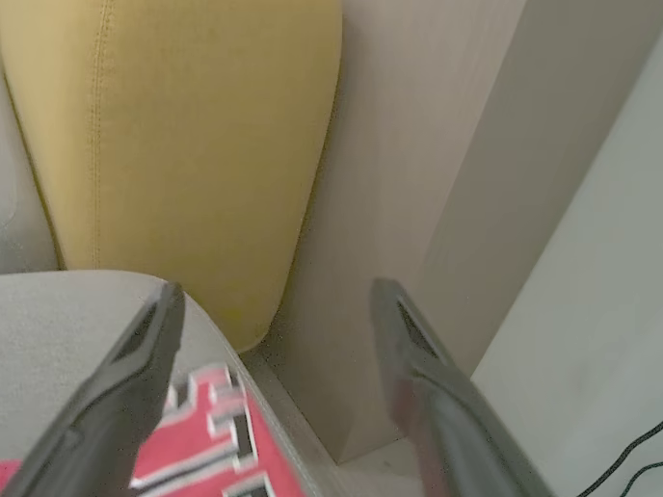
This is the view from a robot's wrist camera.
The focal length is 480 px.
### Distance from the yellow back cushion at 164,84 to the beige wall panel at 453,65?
Close to 10.8 inches.

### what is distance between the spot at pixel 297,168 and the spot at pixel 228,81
About 5.8 inches apart.

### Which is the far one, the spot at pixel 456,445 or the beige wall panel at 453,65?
The beige wall panel at 453,65 lies farther out.

